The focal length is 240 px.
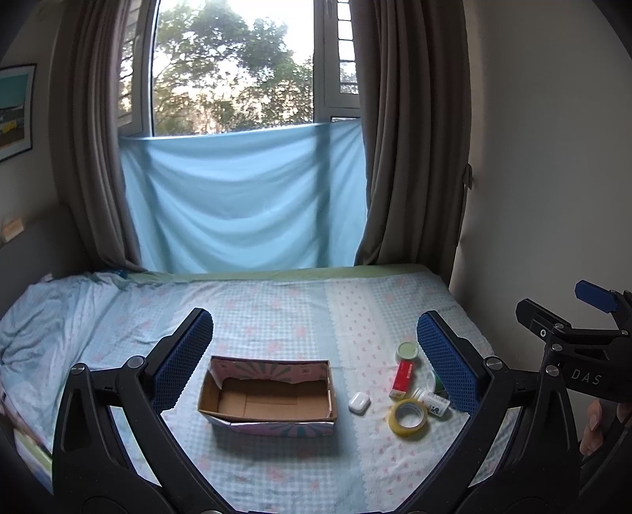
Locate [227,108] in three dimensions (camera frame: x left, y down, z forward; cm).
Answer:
(40.7, -61.2, 94.6)

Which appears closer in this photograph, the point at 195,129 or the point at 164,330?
the point at 164,330

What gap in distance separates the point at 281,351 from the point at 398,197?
27.78 inches

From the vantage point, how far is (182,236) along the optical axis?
115.6 cm

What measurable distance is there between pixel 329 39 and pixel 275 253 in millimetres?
1089

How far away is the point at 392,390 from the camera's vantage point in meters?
0.513

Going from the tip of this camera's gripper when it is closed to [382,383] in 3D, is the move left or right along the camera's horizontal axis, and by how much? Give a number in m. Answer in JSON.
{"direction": "right", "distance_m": 0.182}

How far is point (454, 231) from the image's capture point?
97.3cm

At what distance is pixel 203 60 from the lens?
0.820 m

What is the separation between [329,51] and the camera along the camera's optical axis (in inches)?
32.99

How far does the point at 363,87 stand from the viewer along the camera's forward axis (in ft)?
2.584

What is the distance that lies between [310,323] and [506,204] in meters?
0.834

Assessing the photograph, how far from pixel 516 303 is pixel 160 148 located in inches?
65.07

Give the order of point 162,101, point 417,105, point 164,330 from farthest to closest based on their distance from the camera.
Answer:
point 162,101, point 417,105, point 164,330

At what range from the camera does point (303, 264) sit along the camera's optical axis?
4.219 ft

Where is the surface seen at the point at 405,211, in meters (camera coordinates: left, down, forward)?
(-0.379, -0.128, 0.973)

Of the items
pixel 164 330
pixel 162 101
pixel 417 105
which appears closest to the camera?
pixel 164 330

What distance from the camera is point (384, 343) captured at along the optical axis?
68.6cm

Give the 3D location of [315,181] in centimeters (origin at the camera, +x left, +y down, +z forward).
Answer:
(0.2, -27.8, 109.8)

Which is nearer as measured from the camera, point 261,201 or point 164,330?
point 164,330

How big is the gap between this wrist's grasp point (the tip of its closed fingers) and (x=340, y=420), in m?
0.532

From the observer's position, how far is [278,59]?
86.7 cm

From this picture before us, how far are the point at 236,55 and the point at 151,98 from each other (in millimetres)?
478

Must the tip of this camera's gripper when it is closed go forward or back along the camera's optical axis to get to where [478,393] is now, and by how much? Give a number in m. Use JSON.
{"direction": "back", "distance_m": 0.076}

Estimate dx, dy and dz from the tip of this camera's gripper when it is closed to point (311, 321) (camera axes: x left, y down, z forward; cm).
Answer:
(1.5, 23.0, 65.3)

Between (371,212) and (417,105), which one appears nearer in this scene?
(417,105)

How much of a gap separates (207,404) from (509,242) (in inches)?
42.06
